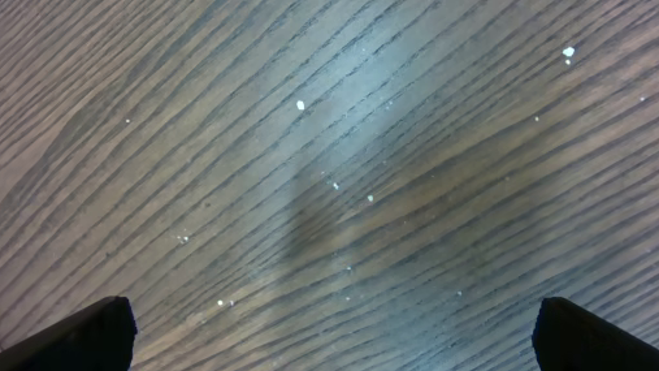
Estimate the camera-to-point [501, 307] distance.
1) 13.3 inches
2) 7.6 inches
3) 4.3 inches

2)

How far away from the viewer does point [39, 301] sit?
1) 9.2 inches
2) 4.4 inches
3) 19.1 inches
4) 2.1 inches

1)

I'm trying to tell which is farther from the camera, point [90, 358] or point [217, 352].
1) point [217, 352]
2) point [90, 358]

1)

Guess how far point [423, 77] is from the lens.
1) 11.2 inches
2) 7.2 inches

2)

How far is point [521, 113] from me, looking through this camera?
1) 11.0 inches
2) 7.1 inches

2)

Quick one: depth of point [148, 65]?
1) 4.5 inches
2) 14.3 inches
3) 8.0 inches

3)

